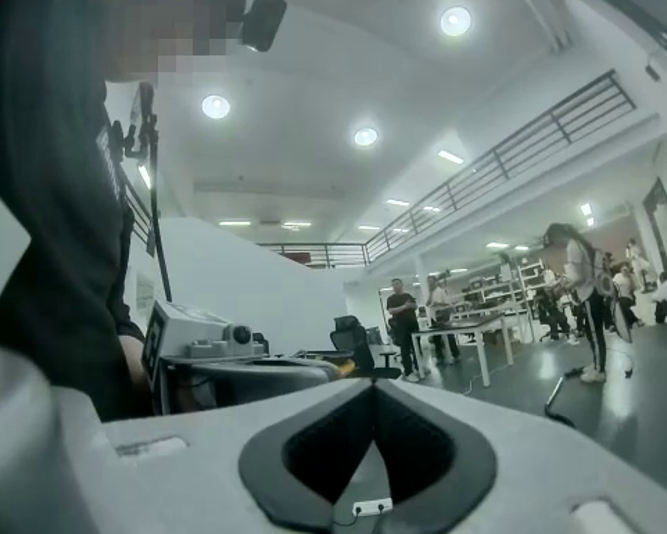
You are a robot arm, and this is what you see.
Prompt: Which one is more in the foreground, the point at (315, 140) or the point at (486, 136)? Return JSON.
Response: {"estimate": "point at (486, 136)"}

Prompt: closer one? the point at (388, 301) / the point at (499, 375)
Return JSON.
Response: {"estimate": "point at (499, 375)"}

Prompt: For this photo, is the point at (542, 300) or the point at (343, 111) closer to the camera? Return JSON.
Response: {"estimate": "point at (542, 300)"}

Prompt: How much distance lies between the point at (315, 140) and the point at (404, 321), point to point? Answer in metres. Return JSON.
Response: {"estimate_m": 4.9}

